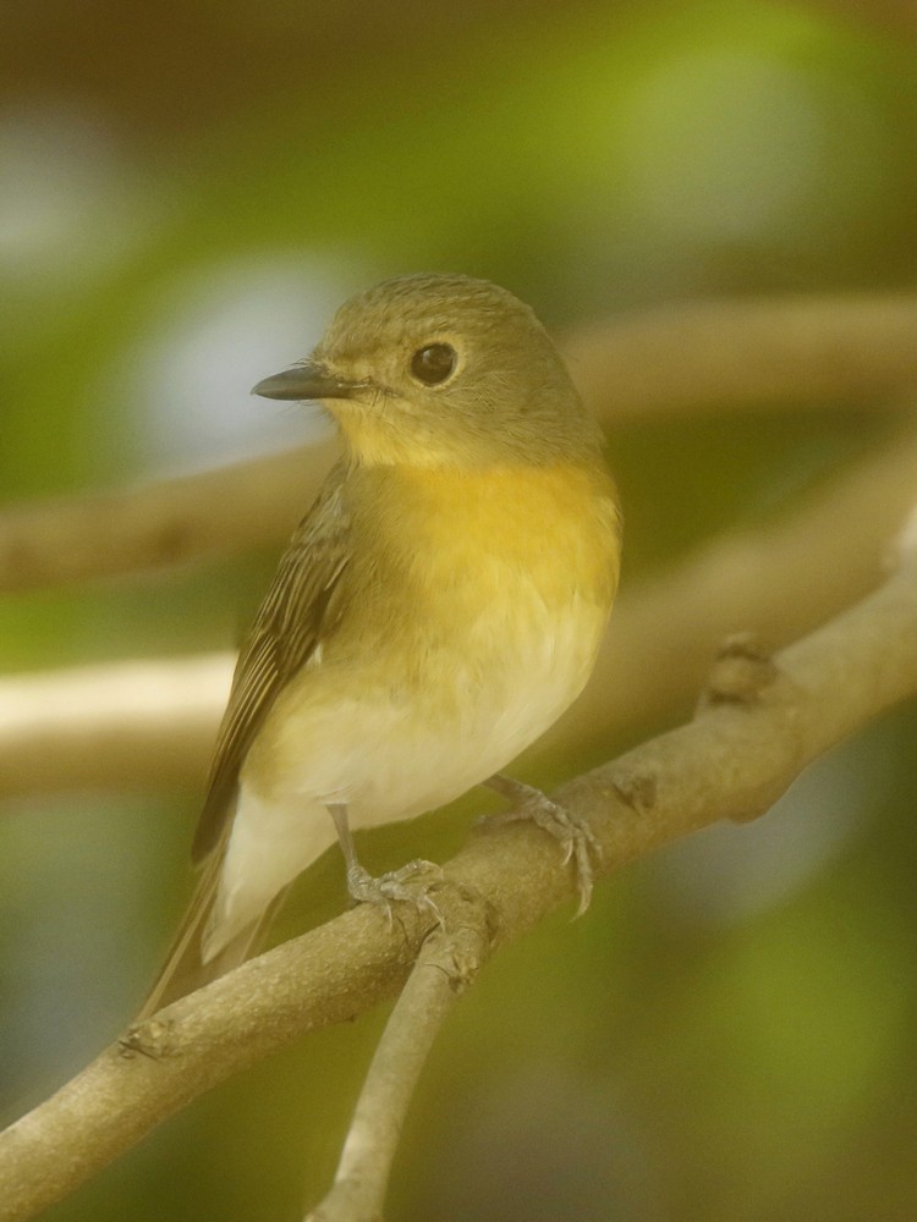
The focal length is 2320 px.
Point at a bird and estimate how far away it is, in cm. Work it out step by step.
Position in the image: (407, 604)
Edges: (144, 1013), (523, 304)
Size in pixels = sqrt((523 - 144)**2 + (1013 - 304)**2) = 804 px
Physical size ~ 10.8 cm
Depth = focal length * physical size / size in pixels = 2320 * 10.8 / 804 = 31.2 cm
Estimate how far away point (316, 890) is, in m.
0.36
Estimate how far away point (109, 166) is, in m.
0.36
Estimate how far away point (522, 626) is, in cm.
30.4
